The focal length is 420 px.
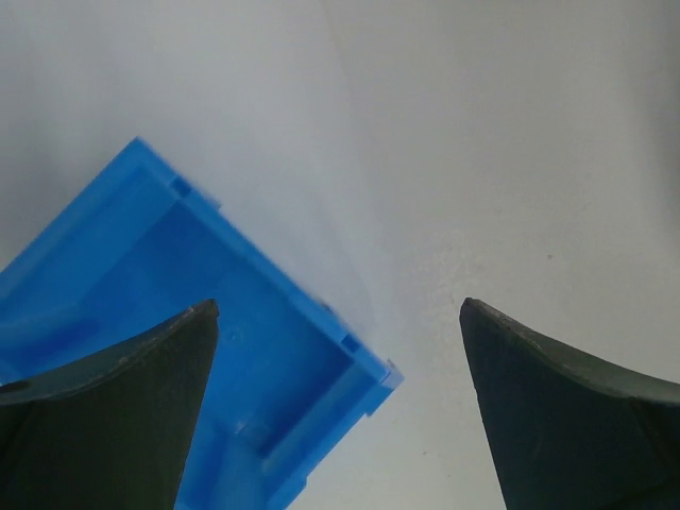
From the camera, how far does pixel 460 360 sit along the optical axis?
0.380m

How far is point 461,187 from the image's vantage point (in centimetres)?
37.4

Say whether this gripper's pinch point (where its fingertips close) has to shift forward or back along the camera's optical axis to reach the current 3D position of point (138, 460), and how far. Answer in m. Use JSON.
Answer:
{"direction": "back", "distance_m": 0.058}

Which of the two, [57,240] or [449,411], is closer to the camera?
[57,240]

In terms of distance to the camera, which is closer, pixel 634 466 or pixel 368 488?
pixel 634 466

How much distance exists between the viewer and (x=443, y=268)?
374 mm

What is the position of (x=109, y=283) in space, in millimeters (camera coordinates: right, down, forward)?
(-185, 20, 327)

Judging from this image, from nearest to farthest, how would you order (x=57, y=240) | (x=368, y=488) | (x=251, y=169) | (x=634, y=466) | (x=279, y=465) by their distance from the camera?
(x=634, y=466), (x=57, y=240), (x=279, y=465), (x=251, y=169), (x=368, y=488)

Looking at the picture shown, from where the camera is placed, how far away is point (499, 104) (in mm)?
376

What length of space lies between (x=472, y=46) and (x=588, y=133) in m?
0.138

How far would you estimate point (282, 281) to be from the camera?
0.349m

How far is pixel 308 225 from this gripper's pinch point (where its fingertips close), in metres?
0.212

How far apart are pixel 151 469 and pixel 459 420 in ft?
1.110

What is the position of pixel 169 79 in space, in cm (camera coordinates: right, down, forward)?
(-14.1, -14.5, 33.3)

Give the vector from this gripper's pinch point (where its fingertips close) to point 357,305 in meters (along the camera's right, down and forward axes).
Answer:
(0.014, 0.023, 0.214)

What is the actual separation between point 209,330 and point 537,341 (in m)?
0.100

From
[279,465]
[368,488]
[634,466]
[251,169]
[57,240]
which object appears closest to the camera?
[634,466]

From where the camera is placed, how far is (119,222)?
29.0 cm

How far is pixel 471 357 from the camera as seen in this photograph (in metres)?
0.140

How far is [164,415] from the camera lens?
10.4 cm

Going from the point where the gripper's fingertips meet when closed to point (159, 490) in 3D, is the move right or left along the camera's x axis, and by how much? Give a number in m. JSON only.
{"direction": "left", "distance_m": 0.044}

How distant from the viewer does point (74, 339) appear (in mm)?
290

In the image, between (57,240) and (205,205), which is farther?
(205,205)

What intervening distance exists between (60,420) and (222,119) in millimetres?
312

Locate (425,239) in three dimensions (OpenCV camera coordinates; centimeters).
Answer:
(7.3, -1.7, 37.1)

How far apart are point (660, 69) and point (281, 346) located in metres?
0.445

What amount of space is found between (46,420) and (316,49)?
1.152ft
